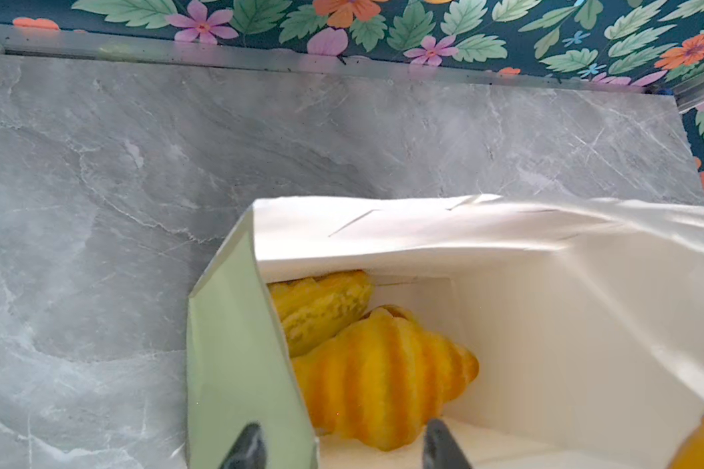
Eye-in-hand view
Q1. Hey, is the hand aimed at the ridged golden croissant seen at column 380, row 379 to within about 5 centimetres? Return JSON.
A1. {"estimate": false}

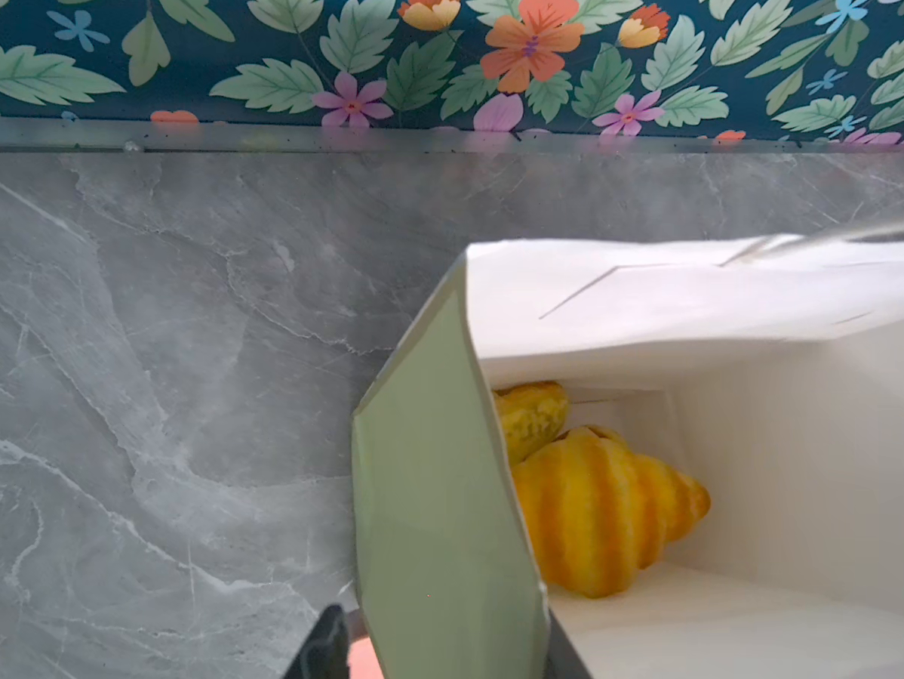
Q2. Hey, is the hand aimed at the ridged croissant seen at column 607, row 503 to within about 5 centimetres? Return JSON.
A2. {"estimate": false}

